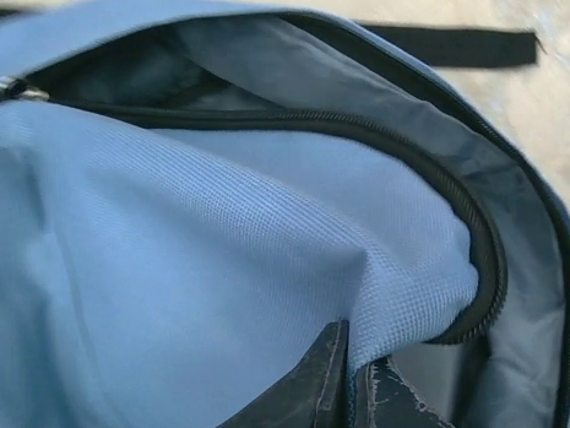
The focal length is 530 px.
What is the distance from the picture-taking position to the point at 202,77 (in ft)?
0.87

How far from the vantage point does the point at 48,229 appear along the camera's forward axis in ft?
0.78

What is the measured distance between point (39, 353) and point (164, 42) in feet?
0.48

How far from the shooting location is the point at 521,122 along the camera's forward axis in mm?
316

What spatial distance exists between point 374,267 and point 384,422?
0.180 ft

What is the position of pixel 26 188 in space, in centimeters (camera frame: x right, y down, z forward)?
(-10.3, -1.0, 23.8)

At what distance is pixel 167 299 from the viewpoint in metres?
0.20

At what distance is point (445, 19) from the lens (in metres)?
0.32

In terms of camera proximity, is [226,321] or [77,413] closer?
[226,321]

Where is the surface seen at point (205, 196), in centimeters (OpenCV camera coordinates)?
(-2.3, -0.5, 17.0)

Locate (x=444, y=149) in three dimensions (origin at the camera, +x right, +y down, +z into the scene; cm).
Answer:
(6.9, -2.8, 22.3)

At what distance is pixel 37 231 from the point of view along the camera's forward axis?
0.789ft

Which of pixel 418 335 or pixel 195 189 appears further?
pixel 195 189

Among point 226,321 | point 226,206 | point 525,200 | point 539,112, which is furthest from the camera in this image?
point 539,112

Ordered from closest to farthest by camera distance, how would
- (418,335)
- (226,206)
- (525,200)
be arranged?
(418,335) → (226,206) → (525,200)

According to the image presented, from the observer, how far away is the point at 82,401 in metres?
0.24

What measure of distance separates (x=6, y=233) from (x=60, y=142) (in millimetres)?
51

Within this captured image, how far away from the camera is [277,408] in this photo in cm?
8.7

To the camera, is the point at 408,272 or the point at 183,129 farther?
the point at 183,129

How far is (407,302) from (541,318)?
0.14 meters

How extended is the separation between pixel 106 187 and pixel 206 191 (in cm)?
5.3

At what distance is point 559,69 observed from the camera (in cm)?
31.8

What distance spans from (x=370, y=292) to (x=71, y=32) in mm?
183
